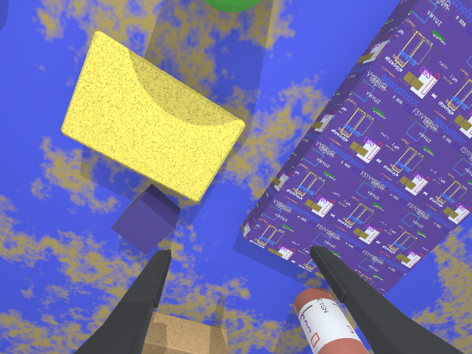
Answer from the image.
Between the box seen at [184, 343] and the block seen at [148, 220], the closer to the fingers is the block.
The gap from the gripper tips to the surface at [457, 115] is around 19.9cm.
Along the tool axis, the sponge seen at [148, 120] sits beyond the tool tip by 6.9cm.
